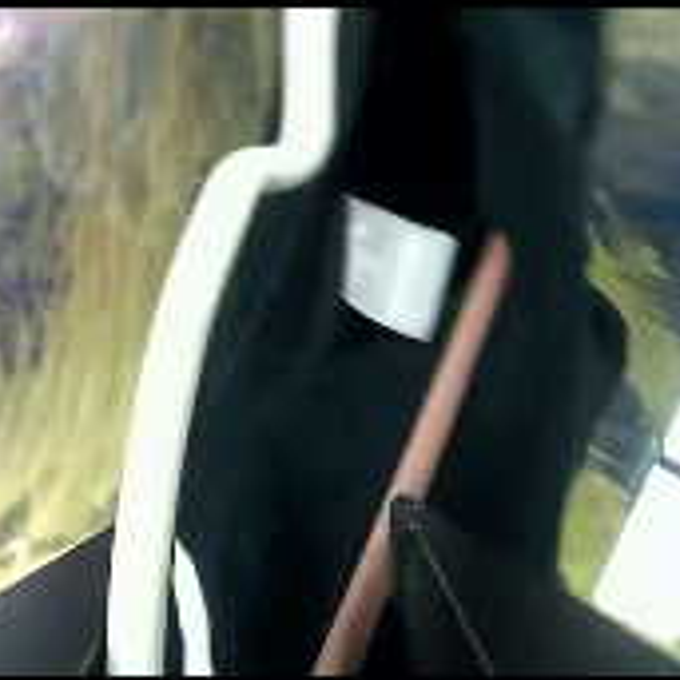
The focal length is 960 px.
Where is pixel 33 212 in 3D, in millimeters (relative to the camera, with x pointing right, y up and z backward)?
(-201, 84, -617)

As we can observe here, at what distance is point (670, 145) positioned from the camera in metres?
0.66

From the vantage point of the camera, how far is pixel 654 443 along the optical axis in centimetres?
51.8

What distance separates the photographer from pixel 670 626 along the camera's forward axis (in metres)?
0.46

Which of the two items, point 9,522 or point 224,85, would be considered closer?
point 9,522

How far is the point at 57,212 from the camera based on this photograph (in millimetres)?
618

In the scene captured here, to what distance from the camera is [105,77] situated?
700 millimetres

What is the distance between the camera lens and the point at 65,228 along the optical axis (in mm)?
611

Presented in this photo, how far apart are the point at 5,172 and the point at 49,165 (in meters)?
0.03

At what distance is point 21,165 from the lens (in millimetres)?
642

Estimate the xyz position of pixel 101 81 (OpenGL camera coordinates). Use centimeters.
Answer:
(-17.5, 19.1, -69.8)

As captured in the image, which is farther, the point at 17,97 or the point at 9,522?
the point at 17,97

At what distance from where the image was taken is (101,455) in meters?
0.51

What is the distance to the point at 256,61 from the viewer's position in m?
0.72

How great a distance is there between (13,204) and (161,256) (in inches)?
4.36

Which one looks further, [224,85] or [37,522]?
[224,85]

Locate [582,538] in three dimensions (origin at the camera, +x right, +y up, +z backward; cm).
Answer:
(12.1, -9.9, -48.4)

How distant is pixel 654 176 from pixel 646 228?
1.92 inches

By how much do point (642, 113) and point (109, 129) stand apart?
37.3 centimetres

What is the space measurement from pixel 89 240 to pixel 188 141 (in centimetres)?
11.0

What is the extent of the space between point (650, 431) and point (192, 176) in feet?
1.09
